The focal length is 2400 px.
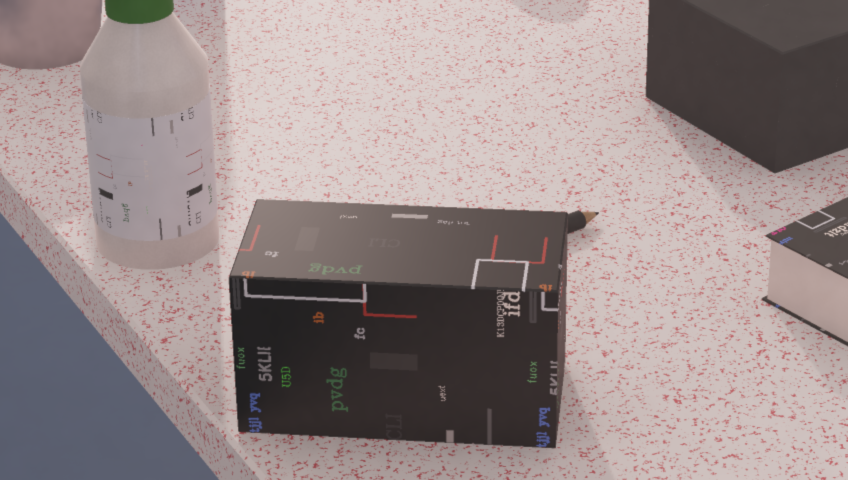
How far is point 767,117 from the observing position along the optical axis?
3.760ft

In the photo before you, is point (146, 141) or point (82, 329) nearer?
point (146, 141)

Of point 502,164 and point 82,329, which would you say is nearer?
point 502,164

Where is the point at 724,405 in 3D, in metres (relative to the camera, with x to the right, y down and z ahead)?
(0.123, 0.068, 0.982)

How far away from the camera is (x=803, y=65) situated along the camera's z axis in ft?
3.720

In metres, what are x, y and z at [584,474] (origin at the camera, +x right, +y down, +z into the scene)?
(0.063, 0.092, 0.942)

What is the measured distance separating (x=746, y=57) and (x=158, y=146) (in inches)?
11.39

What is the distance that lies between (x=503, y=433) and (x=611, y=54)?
1.212 ft

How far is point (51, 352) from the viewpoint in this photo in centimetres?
248.2

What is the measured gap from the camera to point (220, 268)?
1084 millimetres

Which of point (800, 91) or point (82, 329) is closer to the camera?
point (800, 91)

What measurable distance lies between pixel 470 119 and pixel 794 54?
0.569 feet

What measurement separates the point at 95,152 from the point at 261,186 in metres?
0.109

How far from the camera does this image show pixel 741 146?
1.170m

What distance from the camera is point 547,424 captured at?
951 mm

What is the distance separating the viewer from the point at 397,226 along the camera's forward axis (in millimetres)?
966

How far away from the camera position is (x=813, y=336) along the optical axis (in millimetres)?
1027
